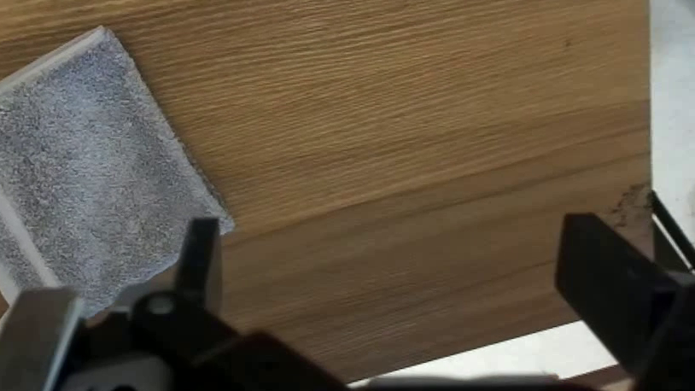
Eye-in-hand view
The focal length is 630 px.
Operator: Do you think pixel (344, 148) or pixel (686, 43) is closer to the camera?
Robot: pixel (344, 148)
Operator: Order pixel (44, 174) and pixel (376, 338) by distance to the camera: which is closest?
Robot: pixel (44, 174)
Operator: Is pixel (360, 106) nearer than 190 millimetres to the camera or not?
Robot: No.
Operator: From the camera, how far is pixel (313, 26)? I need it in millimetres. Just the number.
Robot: 432
